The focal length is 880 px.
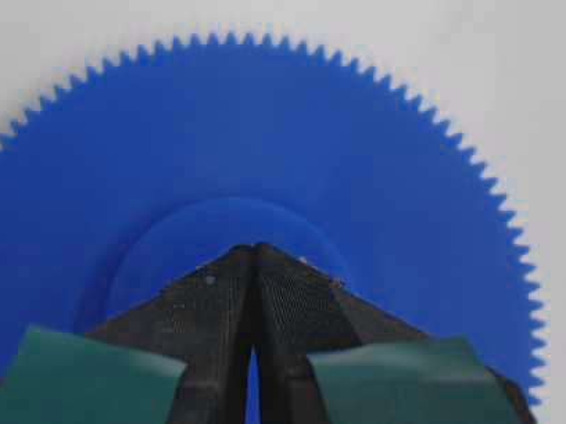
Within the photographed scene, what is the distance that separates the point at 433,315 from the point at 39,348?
0.480 feet

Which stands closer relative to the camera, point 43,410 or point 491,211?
point 43,410

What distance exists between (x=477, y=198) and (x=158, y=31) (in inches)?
3.76

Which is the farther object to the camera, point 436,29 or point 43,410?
point 436,29

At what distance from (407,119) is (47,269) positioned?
0.10 meters

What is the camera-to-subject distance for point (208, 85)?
0.23 meters

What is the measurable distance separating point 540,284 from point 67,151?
121 mm

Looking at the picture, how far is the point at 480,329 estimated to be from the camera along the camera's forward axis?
0.22 metres

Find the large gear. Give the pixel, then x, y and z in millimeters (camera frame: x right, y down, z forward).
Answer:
(230, 189), at (-13, -6, 224)

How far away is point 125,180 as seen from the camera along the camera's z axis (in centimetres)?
22.1

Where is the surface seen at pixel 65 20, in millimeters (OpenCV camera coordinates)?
(-59, -52, 238)

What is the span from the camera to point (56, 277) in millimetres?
213

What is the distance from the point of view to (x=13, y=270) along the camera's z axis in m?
0.21

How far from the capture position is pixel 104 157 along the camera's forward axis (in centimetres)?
22.2

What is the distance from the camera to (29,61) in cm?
23.4

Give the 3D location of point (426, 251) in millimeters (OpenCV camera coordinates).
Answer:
(36, 10, 222)

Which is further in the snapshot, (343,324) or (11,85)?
(11,85)

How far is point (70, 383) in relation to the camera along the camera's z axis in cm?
8.0
